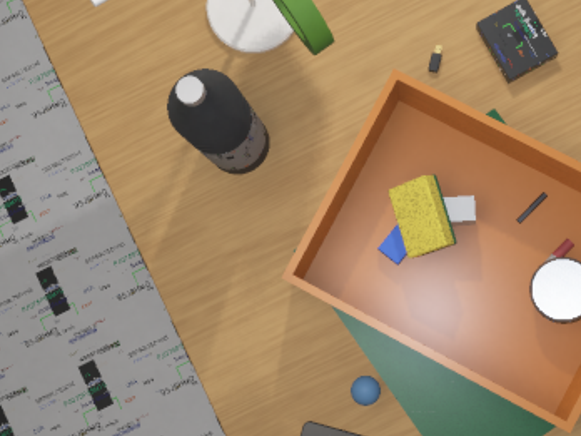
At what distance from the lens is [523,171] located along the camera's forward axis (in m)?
1.400

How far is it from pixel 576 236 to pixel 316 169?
36.3 cm

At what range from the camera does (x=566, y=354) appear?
1.365m

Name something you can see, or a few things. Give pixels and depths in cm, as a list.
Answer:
- can (563, 289): 132.3 cm
- block (461, 211): 134.0 cm
- sponge (423, 216): 132.5 cm

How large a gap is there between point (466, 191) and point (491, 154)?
0.198ft

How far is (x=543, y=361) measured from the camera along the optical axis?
1367 mm

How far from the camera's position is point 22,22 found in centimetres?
238.3

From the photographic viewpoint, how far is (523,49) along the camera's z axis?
1.397 metres

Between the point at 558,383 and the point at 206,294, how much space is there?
489 mm

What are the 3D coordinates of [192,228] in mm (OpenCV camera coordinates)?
(-135, 14, 1450)

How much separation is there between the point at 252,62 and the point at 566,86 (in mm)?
433

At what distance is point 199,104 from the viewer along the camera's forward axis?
1.163 meters

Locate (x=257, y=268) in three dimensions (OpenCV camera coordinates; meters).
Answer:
(-0.044, 0.069, 1.432)

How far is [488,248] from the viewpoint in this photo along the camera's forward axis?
1394mm

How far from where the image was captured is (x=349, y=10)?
1.459 meters
